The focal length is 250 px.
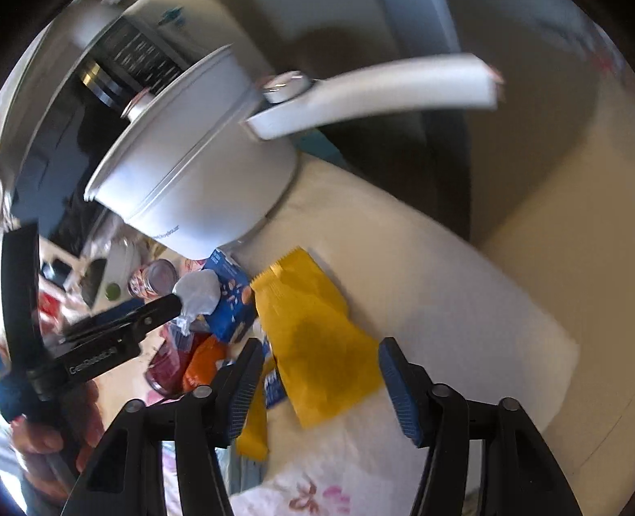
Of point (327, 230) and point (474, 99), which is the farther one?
point (327, 230)

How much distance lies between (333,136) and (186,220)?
1.609 ft

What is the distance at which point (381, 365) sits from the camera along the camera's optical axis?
0.336 ft

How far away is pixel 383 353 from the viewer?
0.102 metres

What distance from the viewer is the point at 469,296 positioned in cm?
13.5

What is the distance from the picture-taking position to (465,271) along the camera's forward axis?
14.4 cm

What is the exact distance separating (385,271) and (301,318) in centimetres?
6.8

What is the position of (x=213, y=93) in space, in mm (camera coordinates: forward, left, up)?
(163, 86, 138)

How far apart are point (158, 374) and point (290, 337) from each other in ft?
0.507

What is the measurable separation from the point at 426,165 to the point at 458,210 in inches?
3.07

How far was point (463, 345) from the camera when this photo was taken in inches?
4.85

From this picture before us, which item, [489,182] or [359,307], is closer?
[359,307]

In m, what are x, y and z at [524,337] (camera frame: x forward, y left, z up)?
(0.105, -0.123, -0.044)

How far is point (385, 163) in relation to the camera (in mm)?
442

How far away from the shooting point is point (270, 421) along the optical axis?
15.4cm

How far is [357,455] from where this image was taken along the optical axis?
11.7 cm

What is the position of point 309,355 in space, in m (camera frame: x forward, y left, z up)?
(0.135, 0.004, -0.055)

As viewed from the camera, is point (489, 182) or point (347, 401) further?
point (489, 182)

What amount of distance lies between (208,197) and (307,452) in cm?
21.8

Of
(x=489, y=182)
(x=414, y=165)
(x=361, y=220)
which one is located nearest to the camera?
(x=361, y=220)

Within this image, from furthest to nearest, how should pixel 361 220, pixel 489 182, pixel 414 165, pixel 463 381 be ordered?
pixel 414 165 > pixel 489 182 > pixel 361 220 > pixel 463 381

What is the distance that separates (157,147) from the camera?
0.495ft

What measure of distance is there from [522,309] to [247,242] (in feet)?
0.838
